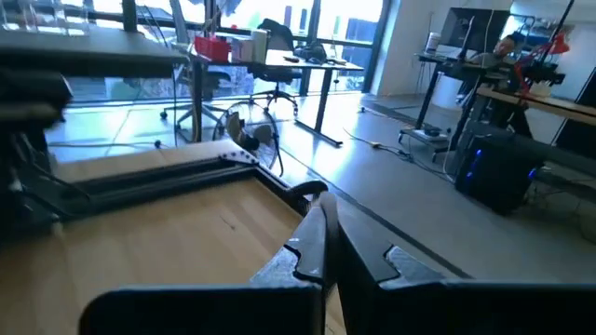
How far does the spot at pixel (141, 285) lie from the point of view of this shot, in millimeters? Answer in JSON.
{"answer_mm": 339}
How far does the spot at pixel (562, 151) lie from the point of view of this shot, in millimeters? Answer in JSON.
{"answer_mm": 2334}
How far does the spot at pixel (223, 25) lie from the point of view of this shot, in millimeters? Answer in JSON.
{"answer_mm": 3226}
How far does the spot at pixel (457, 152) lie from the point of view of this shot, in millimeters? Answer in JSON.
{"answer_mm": 3132}
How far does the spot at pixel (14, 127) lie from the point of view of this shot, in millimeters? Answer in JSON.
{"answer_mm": 233}
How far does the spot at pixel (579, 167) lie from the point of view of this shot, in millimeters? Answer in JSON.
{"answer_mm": 2248}
